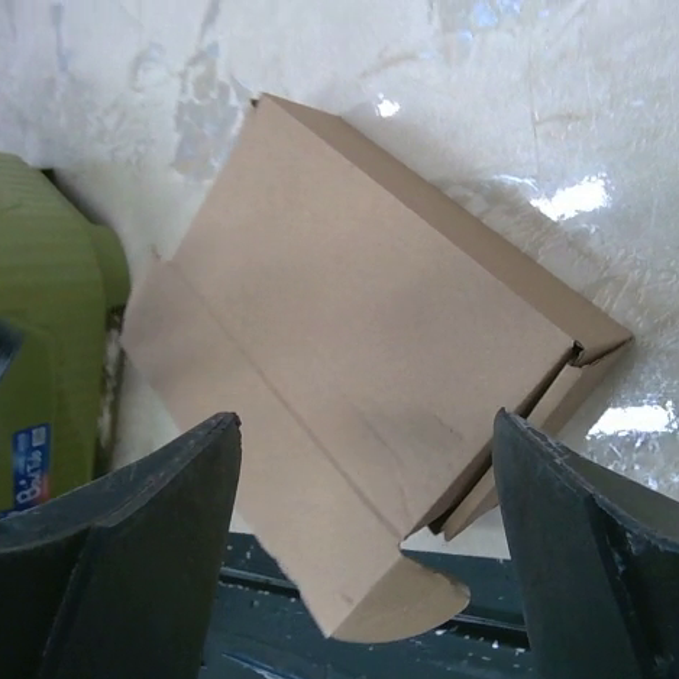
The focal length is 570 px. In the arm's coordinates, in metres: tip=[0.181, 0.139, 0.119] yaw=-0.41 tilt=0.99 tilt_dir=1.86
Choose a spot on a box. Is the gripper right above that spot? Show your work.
Box: at (333, 304)
Where the gripper would land: (473, 390)
Offset right in the image: about -0.061 m
Offset up in the image: about 0.024 m
Image right, in the arm's axes = (cos(yaw), sin(yaw)) = (cos(-0.41), sin(-0.41)) = (0.917, -0.399)
Image up, in the arm's axes = (-sin(yaw), cos(yaw)) = (0.399, 0.917)
Move = offset right * image right + offset up * image up = -0.061 * (0.917, -0.399) + 0.024 * (0.399, 0.917) = (-0.046, 0.046) m
Goal = tip + move = (0.181, 0.139) + (-0.046, 0.046) = (0.135, 0.185) m
Length of the move = sqrt((-0.046)^2 + 0.046^2) = 0.065 m
Lined up (within 0.02 m)? 0.065 >= 0.02, so no
